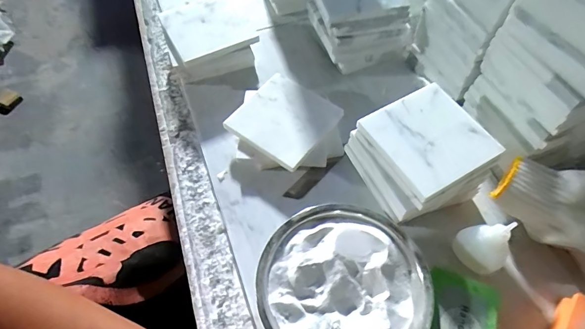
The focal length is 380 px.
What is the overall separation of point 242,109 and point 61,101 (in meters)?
1.16

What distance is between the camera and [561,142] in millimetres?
377

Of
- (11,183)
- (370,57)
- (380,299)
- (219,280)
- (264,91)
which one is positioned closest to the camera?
(380,299)

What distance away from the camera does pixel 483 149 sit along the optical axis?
35.6cm

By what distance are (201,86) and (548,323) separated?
1.506 feet

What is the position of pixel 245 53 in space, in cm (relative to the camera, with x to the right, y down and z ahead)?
(-6.0, -14.3, 49.1)

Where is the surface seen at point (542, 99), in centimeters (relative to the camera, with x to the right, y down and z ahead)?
(22.2, -5.7, 33.8)

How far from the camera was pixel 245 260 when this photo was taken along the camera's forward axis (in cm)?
39.0

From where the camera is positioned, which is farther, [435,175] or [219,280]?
[219,280]

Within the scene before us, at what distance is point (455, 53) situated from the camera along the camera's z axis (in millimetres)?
428

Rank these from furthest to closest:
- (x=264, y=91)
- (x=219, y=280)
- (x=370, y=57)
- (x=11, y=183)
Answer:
(x=11, y=183), (x=370, y=57), (x=264, y=91), (x=219, y=280)

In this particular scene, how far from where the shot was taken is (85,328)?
0.28m

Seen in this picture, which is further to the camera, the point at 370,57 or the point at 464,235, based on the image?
the point at 370,57

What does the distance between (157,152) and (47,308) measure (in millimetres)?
1083

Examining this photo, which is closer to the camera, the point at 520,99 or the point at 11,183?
the point at 520,99

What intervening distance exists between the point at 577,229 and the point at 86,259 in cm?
52.8

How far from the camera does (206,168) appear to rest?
0.45m

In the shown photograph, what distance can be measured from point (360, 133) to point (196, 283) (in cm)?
22.6

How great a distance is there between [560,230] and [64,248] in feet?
1.81

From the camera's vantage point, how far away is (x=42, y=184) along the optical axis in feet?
4.05

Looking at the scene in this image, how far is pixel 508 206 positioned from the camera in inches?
15.16

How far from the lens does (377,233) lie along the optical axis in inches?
14.52

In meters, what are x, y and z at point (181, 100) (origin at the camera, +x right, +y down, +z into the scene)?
(-0.144, -0.083, 0.498)
